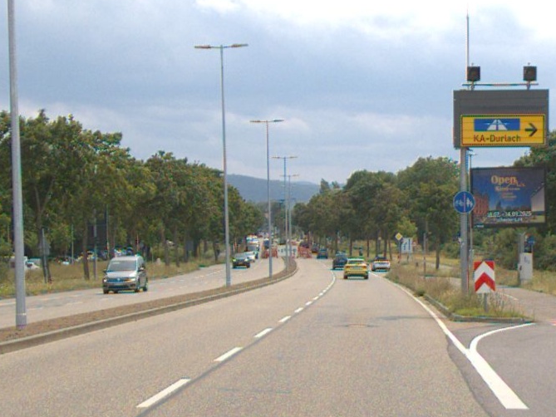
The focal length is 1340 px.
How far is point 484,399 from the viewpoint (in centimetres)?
1434

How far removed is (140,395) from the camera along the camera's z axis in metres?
14.8

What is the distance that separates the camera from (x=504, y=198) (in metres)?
64.8

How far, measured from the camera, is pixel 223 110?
196ft

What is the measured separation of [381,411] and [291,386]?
266 cm

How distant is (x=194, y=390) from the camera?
15132 millimetres

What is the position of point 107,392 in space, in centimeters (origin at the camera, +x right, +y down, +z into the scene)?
(-189, 196, 1504)

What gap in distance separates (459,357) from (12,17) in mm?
10544

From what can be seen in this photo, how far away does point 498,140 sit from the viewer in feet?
120

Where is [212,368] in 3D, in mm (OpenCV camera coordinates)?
(-897, 2087, 18401)

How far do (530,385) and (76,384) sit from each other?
5457 mm

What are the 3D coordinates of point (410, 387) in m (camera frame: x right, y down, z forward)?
(1.56, 2.01, 15.62)

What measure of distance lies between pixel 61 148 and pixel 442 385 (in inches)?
2637

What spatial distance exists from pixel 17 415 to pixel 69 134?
69.1 metres

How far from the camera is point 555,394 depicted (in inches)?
586

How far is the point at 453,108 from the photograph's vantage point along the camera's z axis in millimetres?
36634

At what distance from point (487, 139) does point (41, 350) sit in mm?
17811

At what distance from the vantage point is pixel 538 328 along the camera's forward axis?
95.9ft
